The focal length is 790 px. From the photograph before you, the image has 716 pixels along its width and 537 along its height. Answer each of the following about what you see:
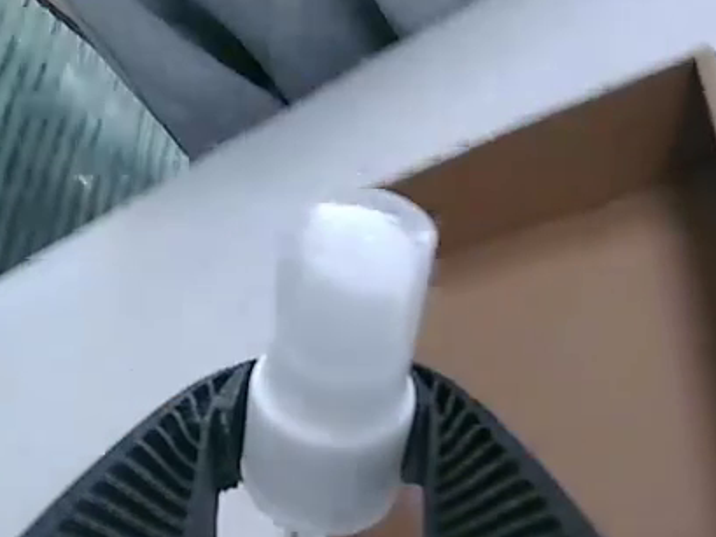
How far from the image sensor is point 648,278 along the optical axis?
0.284 m

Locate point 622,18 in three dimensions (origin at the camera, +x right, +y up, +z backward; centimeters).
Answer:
(11.9, 11.3, -36.3)

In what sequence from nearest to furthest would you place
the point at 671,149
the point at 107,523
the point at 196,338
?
the point at 107,523 → the point at 671,149 → the point at 196,338

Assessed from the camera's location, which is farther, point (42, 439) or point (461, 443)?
point (42, 439)

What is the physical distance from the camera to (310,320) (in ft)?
0.364

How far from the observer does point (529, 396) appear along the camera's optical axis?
285 millimetres

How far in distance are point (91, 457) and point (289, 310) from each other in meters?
0.338

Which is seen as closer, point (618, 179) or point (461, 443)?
point (461, 443)

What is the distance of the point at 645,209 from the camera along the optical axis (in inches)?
11.68

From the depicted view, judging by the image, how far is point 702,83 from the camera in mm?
252

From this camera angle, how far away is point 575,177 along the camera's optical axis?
29.7 cm

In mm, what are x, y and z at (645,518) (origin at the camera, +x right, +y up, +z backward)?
(87, -76, -241)

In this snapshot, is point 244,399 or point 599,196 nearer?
point 244,399

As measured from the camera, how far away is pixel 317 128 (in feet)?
1.479

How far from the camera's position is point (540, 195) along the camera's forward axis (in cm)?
30.5

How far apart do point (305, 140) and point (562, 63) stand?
0.495 ft

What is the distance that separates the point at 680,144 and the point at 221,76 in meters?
0.321

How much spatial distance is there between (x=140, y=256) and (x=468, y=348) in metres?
0.252

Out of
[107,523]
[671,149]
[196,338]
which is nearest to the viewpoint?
[107,523]

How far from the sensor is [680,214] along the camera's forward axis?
0.946 ft

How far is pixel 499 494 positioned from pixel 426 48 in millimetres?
365

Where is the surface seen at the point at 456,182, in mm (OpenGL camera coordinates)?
(37, 33, -302)

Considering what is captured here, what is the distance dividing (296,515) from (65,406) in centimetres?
36.2
